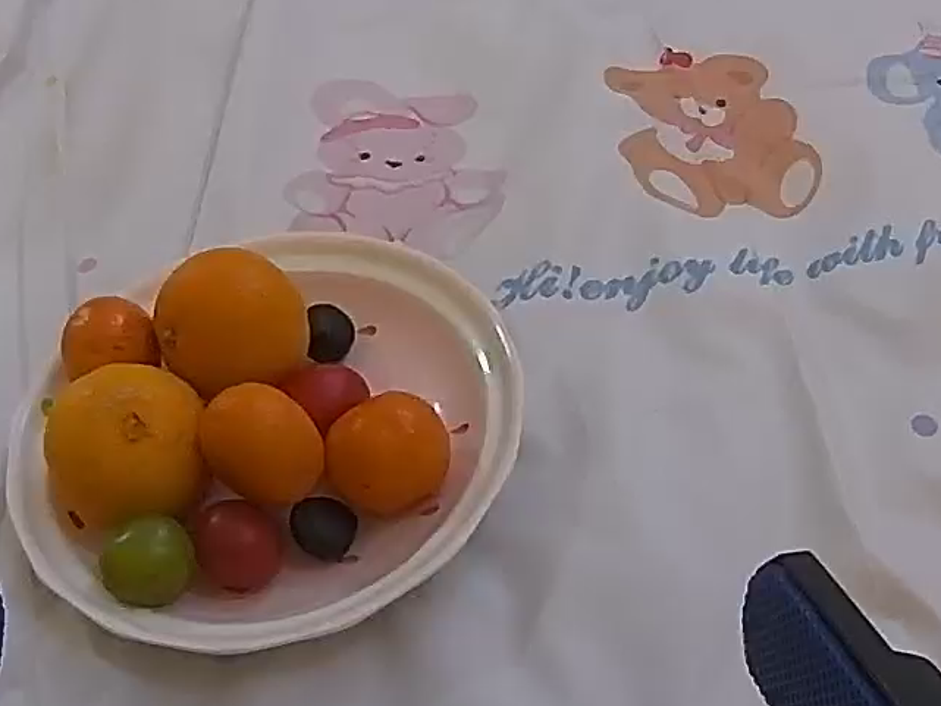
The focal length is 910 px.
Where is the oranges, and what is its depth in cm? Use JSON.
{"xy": [126, 442], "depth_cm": 29.8}
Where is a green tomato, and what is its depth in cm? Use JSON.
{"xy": [146, 559], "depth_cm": 28.4}
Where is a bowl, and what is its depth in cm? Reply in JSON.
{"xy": [483, 446], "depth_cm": 31.3}
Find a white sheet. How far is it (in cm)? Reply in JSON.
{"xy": [703, 579], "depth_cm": 26.9}
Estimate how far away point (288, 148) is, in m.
0.481
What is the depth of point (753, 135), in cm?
42.6
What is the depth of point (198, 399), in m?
0.326
